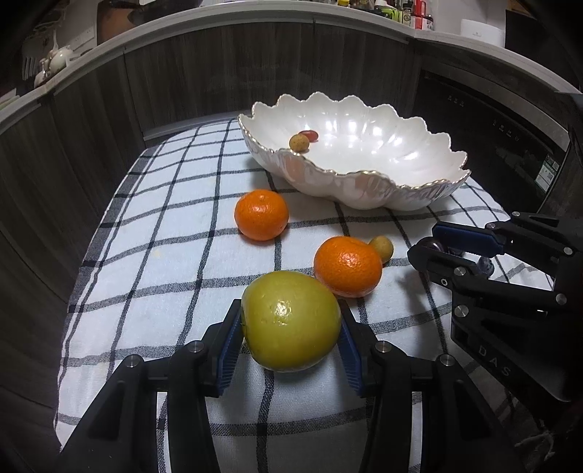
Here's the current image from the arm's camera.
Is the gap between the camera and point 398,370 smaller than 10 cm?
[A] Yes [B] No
A
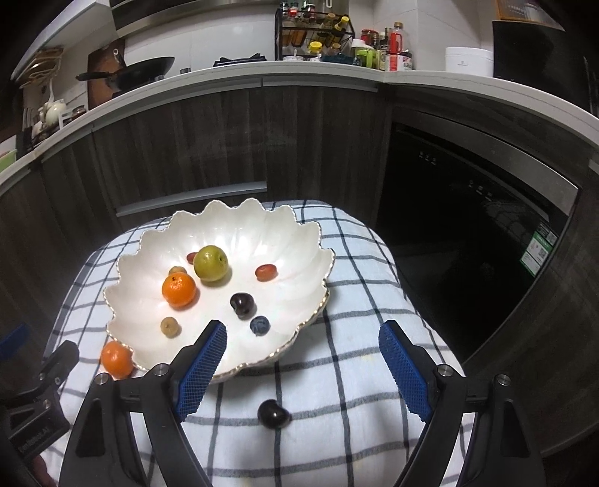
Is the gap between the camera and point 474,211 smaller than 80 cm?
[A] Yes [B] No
A
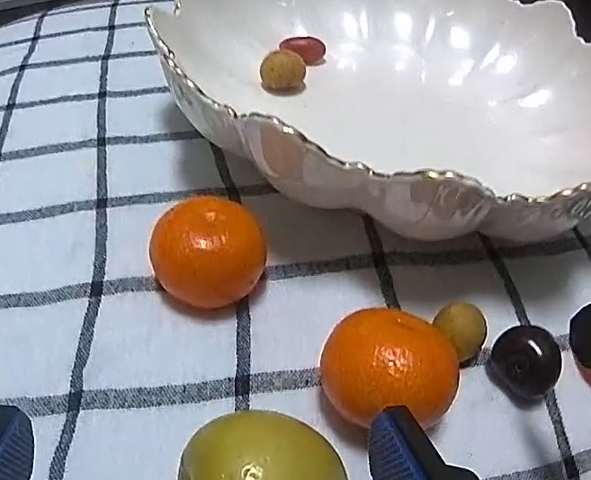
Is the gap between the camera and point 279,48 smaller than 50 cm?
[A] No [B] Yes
B
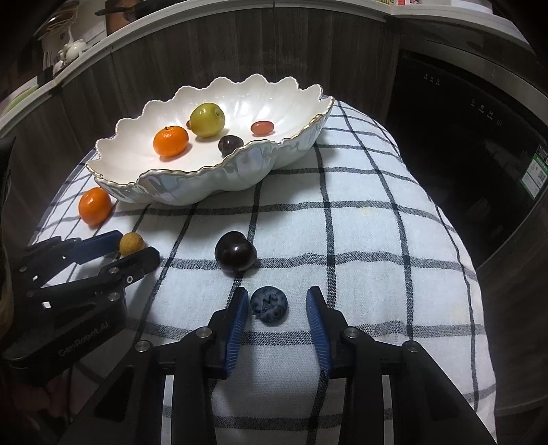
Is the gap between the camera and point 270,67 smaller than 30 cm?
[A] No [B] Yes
A
